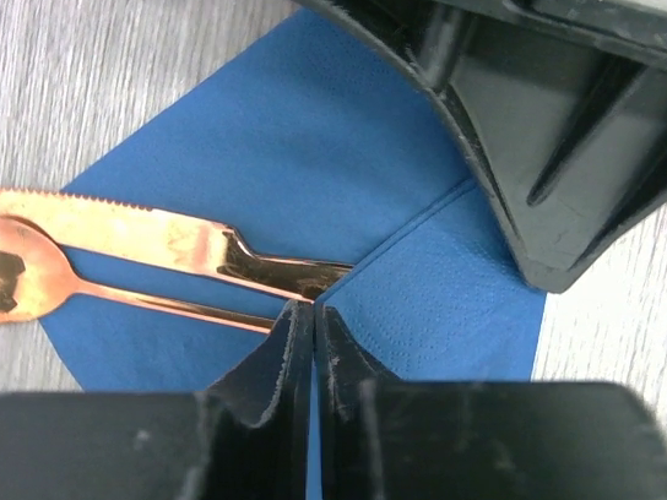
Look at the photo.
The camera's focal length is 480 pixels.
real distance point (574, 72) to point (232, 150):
11 cm.
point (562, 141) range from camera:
12 cm.
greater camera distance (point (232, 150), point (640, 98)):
Point (232, 150).
